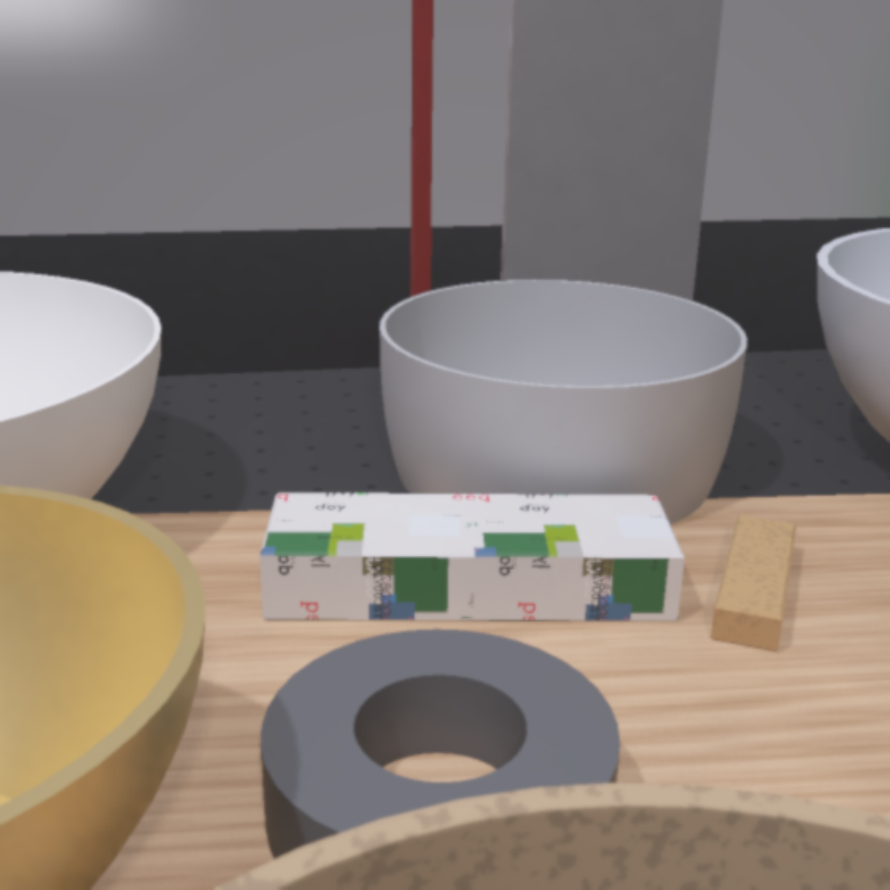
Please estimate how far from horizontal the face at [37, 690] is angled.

56°

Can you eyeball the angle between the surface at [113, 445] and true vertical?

24°

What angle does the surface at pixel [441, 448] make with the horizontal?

85°

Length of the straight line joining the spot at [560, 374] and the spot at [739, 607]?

16 centimetres

